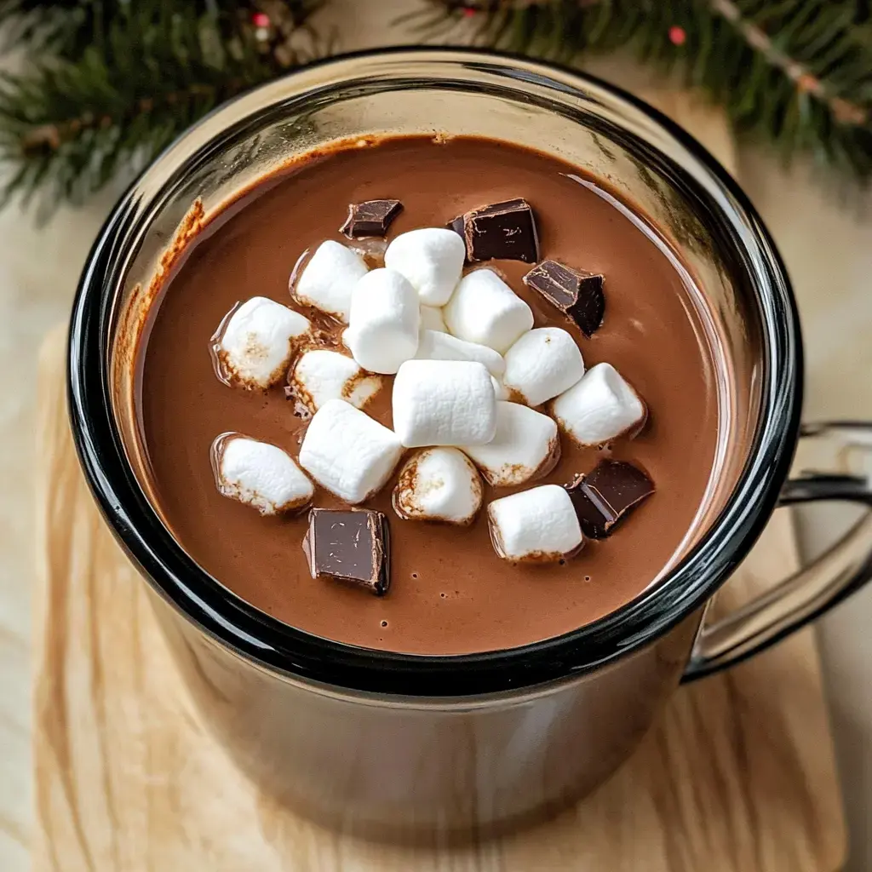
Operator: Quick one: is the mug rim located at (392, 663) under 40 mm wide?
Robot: No
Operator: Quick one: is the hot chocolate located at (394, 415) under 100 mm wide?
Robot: Yes
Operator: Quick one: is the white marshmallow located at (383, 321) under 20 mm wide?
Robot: Yes
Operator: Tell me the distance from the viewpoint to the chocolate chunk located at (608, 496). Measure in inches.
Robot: 9.1 in
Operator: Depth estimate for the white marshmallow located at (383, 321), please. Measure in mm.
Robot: 228 mm
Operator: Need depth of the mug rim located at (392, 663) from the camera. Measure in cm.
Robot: 21.1 cm
